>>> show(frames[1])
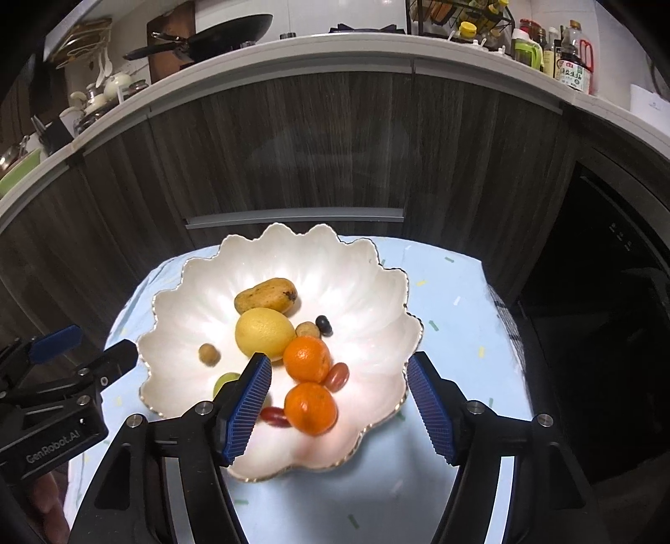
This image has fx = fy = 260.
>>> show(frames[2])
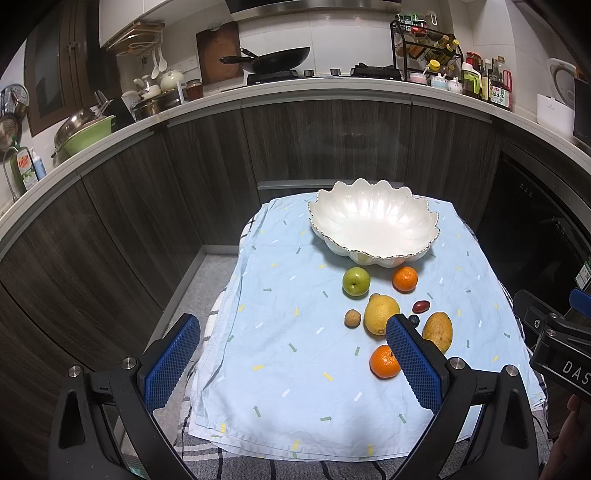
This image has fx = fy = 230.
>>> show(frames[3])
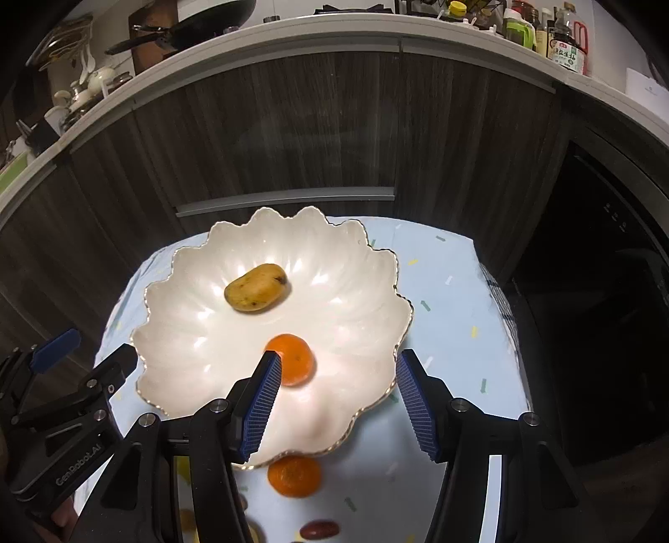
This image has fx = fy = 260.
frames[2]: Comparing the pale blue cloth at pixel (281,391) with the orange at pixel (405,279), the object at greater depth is the orange.
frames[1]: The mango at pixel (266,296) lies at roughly 27.3 cm from the camera.
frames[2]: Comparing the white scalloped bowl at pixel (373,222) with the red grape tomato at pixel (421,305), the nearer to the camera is the red grape tomato.
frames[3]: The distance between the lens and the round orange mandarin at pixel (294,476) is 15.9 cm.
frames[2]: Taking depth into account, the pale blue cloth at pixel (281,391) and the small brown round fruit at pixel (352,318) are 14.7 cm apart.
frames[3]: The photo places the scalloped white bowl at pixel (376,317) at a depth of 24.4 cm.
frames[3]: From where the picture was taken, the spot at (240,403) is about 7.7 cm away.
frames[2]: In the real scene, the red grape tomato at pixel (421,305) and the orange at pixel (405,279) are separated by 5.5 cm, point to point.
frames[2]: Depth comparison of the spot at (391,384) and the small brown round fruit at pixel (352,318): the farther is the small brown round fruit at pixel (352,318).
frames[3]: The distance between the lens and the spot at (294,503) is 16.5 cm.
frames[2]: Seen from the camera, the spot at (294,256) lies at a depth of 45.4 cm.
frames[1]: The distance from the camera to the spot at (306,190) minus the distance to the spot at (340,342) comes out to 26.8 cm.
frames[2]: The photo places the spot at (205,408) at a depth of 23.6 cm.
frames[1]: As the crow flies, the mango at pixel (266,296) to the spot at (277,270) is 5.9 cm.
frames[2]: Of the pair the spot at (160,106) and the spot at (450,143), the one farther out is the spot at (160,106).
